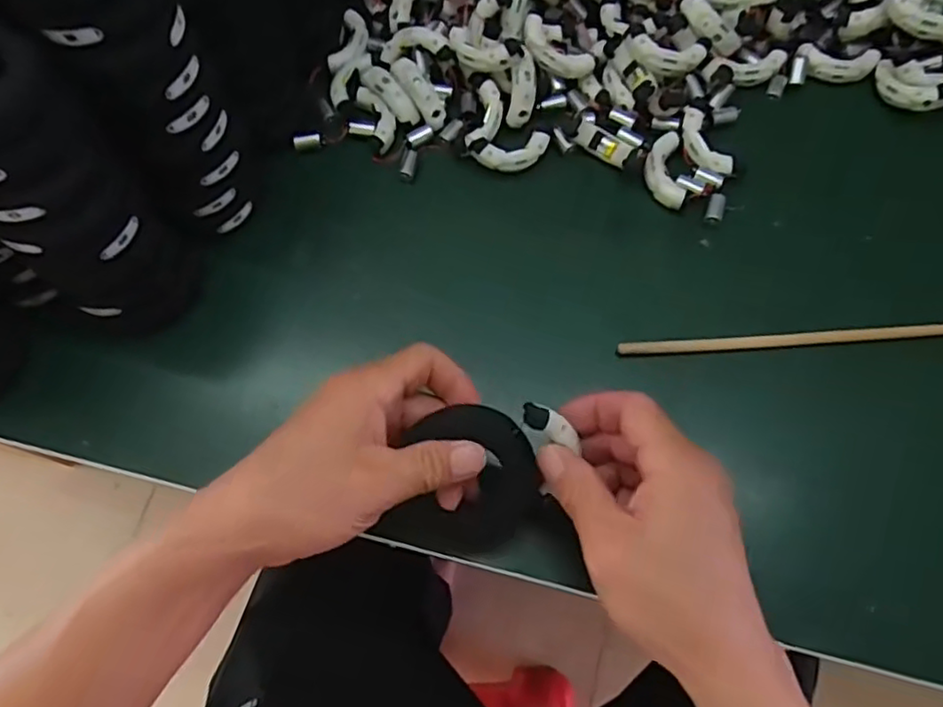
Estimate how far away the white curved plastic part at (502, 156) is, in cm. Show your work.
Edge pixels: (467, 153), (549, 143)
Real span ~ 5.7 cm
Span in the image = sqrt((549 - 467)**2 + (153 - 143)**2) = 83 px
Focal length ~ 650 px
Distance from the camera = focal length * real span / span in the image = 650 * 5.7 / 83 = 44.6 cm
